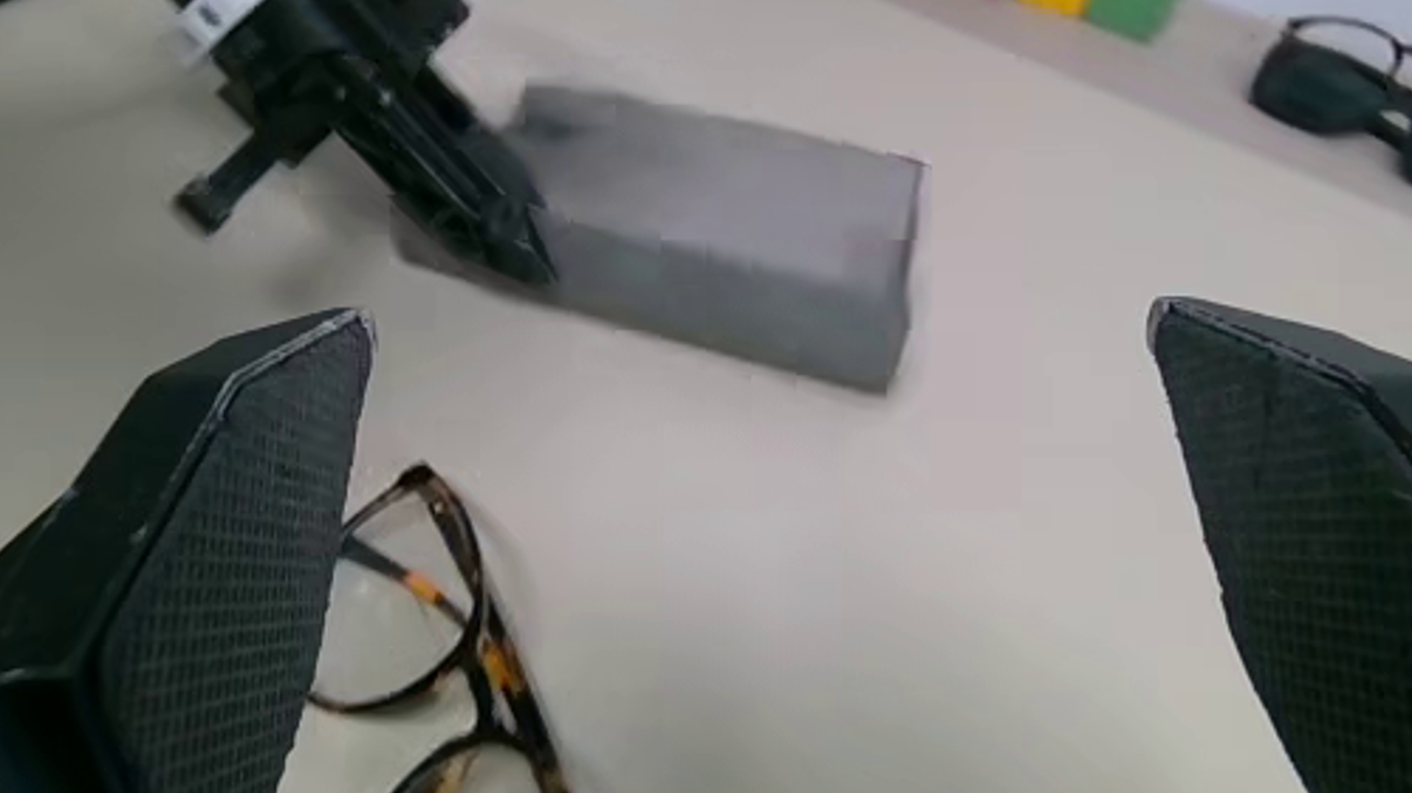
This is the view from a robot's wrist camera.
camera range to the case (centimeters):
31.3
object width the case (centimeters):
10.9
